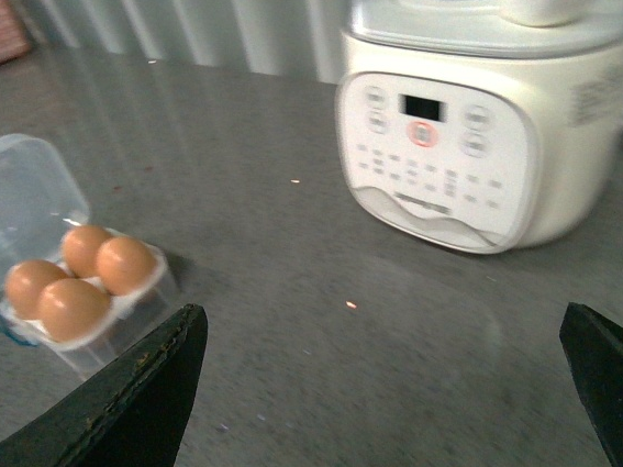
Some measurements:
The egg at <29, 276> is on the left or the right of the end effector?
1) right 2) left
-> 2) left
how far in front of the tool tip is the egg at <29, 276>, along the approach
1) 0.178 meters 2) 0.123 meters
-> 1) 0.178 meters
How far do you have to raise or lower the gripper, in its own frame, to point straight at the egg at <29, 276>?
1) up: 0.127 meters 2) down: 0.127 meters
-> 2) down: 0.127 meters
